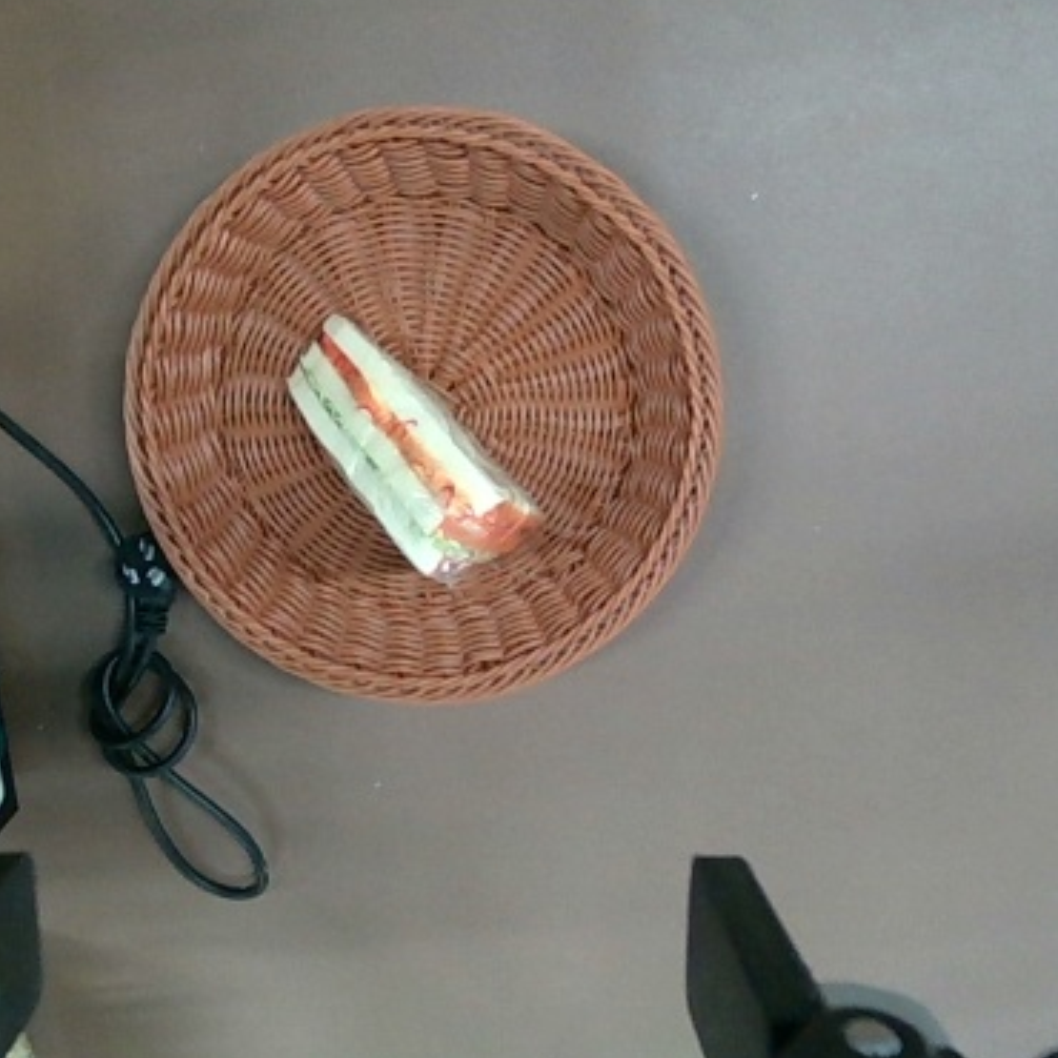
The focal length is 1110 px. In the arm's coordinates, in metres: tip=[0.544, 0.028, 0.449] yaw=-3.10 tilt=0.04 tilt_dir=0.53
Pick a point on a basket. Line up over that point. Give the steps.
Basket: pixel (593, 250)
Where the gripper would land: (450, 498)
Error right in the picture ≈ 0.070 m
Error up in the picture ≈ 0.109 m
Picture right, in the arm's axes = (cos(yaw), sin(yaw)) = (cos(-3.10), sin(-3.10)) = (-0.999, -0.042)
Picture up, in the arm's axes = (-sin(yaw), cos(yaw)) = (0.042, -0.999)
Move = error right × picture right + error up × picture up = 0.070 × (-0.999, -0.042) + 0.109 × (0.042, -0.999) = (-0.065, -0.112) m
Goal = tip + move = (0.544, 0.028) + (-0.065, -0.112) = (0.479, -0.084) m
Length of the move = √((-0.065)² + (-0.112)²) = 0.129 m
Lined up before moving (within 0.02 m)? 0.129 ≥ 0.02, so no
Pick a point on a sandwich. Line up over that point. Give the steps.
Sandwich: pixel (410, 450)
Where the gripper would land: (450, 498)
Error right in the picture ≈ -0.018 m
Error up in the picture ≈ 0.019 m
Picture right, in the arm's axes = (cos(yaw), sin(yaw)) = (cos(-3.10), sin(-3.10)) = (-0.999, -0.042)
Picture up, in the arm's axes = (-sin(yaw), cos(yaw)) = (0.042, -0.999)
Move = error right × picture right + error up × picture up = -0.018 × (-0.999, -0.042) + 0.019 × (0.042, -0.999) = (0.019, -0.018) m
Goal = tip + move = (0.544, 0.028) + (0.019, -0.018) = (0.563, 0.010) m
Length of the move = √(0.019² + (-0.018)²) = 0.026 m
Lined up before moving (within 0.02 m)? 0.026 ≥ 0.02, so no
